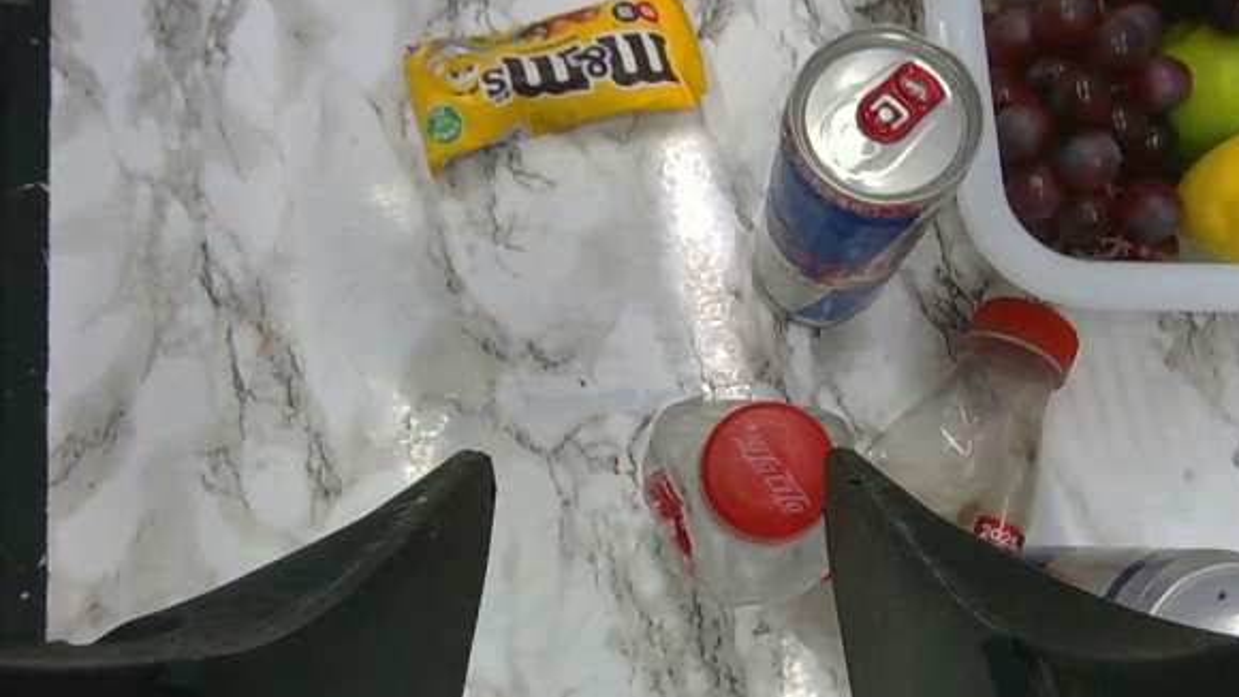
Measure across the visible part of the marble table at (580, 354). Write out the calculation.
Real span ≈ 37.0 cm
Edges: (52, 354), (945, 354)
Span in pixels = 945 − 52 = 893 px
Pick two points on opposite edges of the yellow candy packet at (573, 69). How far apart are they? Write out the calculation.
Real span ≈ 12.2 cm
Edges: (412, 111), (696, 38)
Span in pixels = √((696 − 412)² + (111 − 38)²) = 293 px
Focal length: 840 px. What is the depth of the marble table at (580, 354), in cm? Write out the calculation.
Depth = focal length × real span / span in pixels = 840 × 37.0 / 893 = 34.8 cm
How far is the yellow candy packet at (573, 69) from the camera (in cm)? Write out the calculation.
Depth = focal length × real span / span in pixels = 840 × 12.2 / 293 = 35.0 cm
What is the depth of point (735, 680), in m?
0.317
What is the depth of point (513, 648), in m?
0.320
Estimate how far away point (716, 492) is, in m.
0.176
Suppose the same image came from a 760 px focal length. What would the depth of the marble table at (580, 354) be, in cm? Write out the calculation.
Depth = focal length × real span / span in pixels = 760 × 37.0 / 893 = 31.5 cm
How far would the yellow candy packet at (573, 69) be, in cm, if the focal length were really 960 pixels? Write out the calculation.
Depth = focal length × real span / span in pixels = 960 × 12.2 / 293 = 40.0 cm
